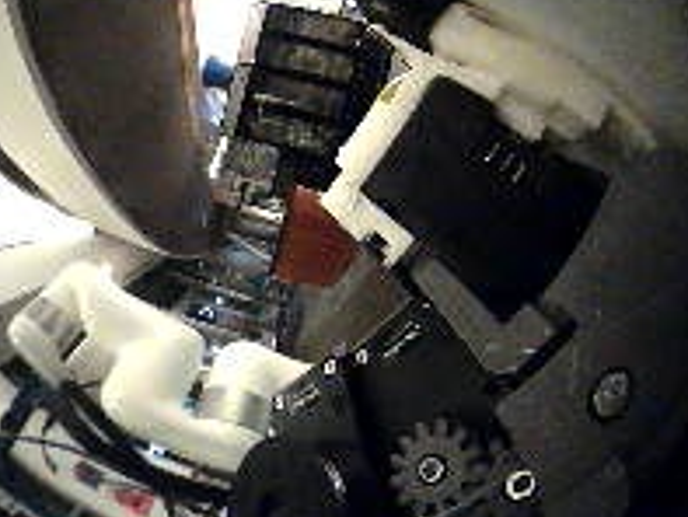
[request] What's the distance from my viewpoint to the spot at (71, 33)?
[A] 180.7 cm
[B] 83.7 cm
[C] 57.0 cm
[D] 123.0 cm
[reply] C
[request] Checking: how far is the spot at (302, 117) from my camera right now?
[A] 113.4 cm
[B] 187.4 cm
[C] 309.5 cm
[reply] C
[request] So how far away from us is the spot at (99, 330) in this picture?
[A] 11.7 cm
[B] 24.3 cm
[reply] B
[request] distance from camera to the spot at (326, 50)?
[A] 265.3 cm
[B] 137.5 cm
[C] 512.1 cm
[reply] A
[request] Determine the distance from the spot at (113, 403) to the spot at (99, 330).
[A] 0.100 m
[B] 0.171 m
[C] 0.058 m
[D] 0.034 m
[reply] A
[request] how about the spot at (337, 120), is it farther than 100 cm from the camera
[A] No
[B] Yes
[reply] B
